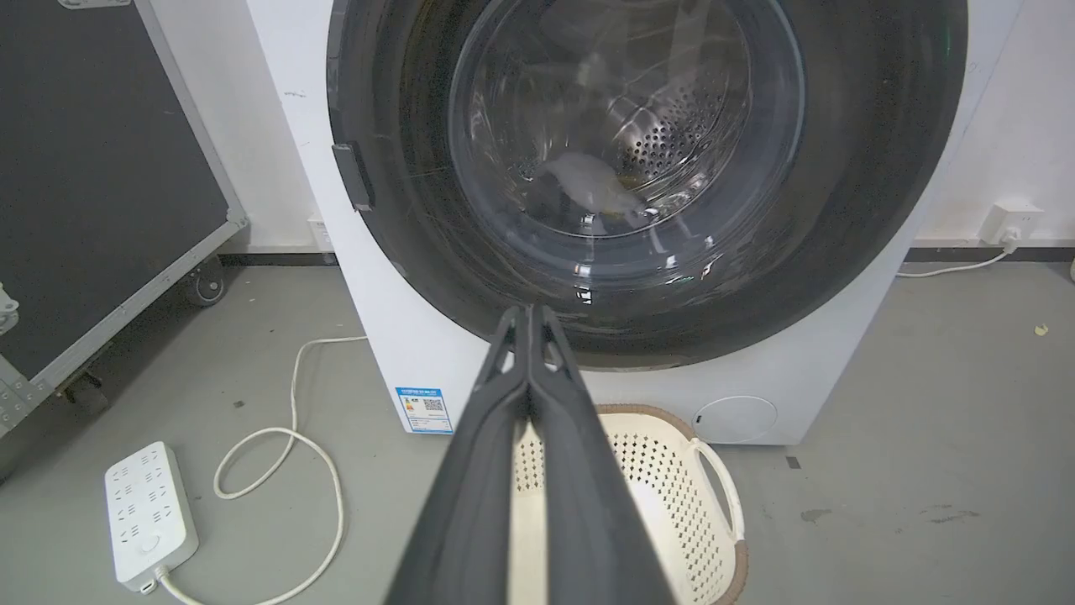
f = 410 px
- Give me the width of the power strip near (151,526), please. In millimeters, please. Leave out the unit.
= 117
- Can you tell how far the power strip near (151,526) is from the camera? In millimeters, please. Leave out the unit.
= 570
